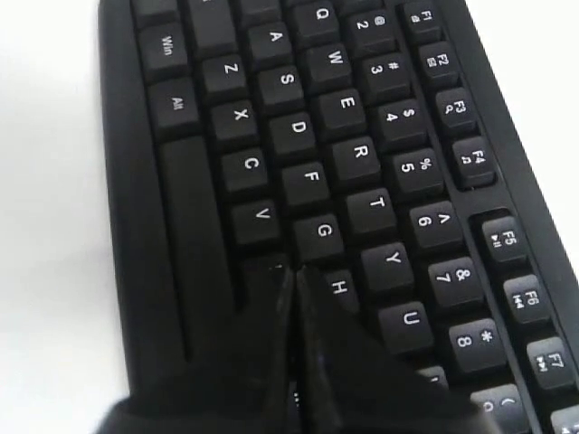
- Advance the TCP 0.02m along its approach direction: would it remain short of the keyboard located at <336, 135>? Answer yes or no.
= yes
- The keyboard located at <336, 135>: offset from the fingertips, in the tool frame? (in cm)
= right 1.6, up 4.0, forward 5.2
